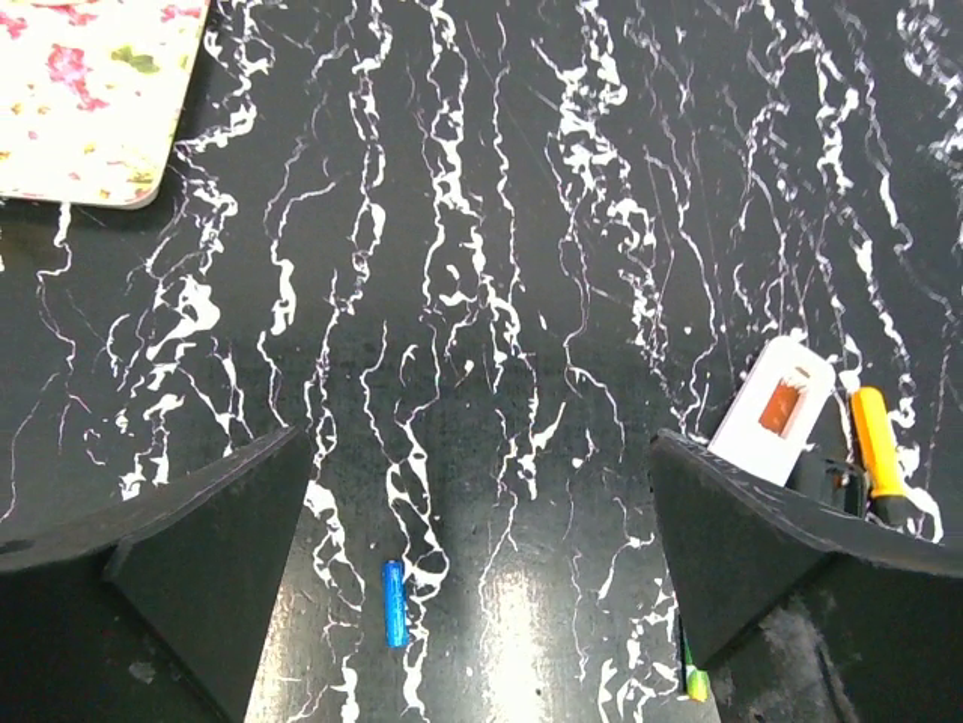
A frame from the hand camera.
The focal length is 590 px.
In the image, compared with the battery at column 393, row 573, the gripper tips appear higher.
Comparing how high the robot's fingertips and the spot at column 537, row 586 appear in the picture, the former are higher.
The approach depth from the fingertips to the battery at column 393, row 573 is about 4 cm.
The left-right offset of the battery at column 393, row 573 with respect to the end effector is 5 cm left.
